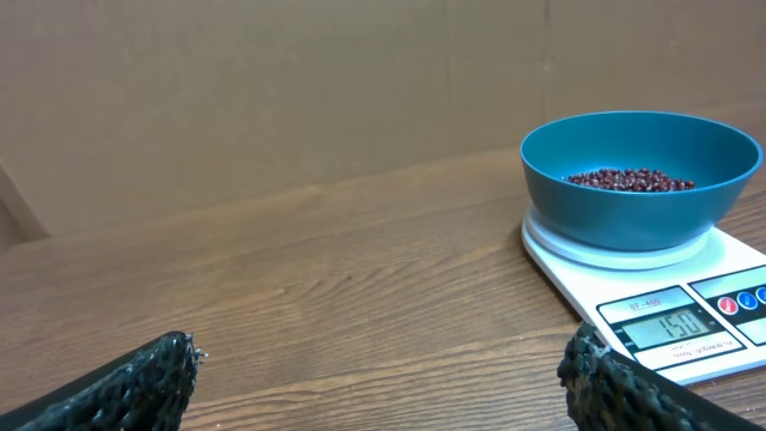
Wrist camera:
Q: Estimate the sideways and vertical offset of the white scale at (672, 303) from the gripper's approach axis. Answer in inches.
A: Right 8.2 inches; down 4.2 inches.
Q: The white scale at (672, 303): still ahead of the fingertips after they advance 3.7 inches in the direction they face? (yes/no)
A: Yes.
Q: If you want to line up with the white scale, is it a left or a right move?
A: Right.
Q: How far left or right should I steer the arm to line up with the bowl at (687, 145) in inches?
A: Right 10.7 inches.
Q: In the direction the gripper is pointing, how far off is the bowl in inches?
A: 10.6 inches.
